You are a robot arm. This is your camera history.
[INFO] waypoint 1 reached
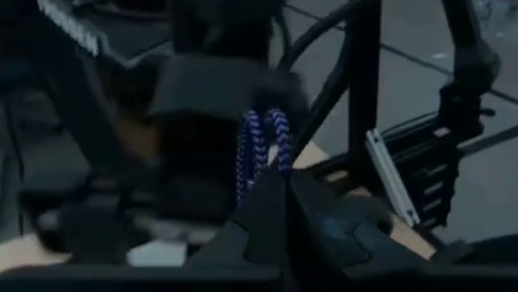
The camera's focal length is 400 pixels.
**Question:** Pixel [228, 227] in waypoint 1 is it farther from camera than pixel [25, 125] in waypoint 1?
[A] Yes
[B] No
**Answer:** [B] No

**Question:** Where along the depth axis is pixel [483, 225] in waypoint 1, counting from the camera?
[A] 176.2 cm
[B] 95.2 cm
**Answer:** [A] 176.2 cm

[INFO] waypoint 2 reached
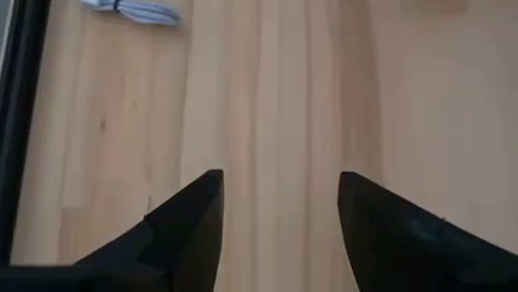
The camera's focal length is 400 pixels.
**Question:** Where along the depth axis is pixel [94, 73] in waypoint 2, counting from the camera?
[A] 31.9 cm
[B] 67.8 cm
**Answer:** [A] 31.9 cm

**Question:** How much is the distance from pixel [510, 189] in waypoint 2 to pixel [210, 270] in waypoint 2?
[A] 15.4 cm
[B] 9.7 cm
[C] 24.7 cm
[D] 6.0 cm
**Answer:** [C] 24.7 cm

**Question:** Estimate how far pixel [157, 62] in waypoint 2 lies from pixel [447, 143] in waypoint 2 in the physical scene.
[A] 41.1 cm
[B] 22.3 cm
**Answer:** [B] 22.3 cm

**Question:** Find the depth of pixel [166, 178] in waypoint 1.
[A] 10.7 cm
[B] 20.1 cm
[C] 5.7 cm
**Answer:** [B] 20.1 cm

